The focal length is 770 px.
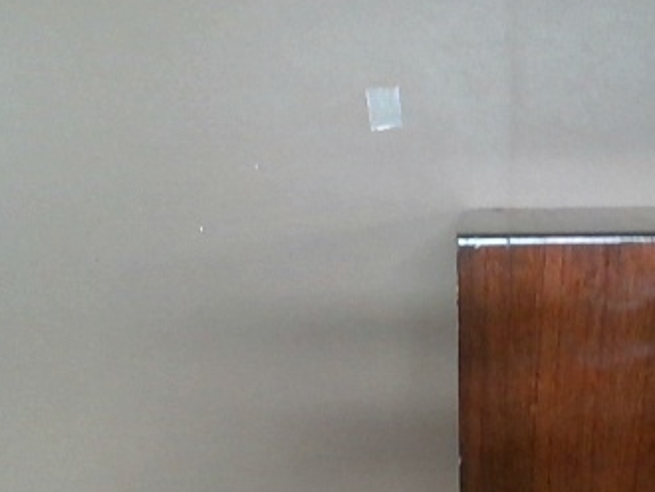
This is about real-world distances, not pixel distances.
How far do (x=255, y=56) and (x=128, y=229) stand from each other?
0.16 m

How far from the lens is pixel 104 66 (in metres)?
0.61

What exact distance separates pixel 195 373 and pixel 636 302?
377mm

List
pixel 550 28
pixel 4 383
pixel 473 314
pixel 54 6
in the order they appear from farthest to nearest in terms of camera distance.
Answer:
1. pixel 4 383
2. pixel 54 6
3. pixel 550 28
4. pixel 473 314

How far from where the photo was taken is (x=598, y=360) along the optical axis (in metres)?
0.36

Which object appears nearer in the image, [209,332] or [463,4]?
[463,4]

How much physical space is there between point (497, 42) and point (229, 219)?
0.24 metres

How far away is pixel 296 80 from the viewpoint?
584 mm

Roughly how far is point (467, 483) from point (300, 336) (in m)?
0.25

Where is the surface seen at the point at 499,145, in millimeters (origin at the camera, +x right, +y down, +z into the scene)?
(127, -73, 561)

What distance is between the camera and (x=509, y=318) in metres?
0.36

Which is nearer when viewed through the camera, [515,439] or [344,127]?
[515,439]

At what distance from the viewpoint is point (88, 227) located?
0.63m

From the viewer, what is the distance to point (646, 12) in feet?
1.74

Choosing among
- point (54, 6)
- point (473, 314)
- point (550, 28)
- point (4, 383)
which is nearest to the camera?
point (473, 314)

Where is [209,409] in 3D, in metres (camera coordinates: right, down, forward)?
(-0.092, 0.131, 0.624)

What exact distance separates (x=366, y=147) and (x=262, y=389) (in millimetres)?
205

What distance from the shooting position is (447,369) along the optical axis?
22.98 inches

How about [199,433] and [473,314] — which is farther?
[199,433]

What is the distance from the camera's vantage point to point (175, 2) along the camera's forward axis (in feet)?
1.95

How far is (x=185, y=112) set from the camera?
1.977 ft

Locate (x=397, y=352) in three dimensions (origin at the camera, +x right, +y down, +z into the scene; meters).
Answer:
(0.055, 0.082, 0.590)

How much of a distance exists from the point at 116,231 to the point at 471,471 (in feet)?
1.19
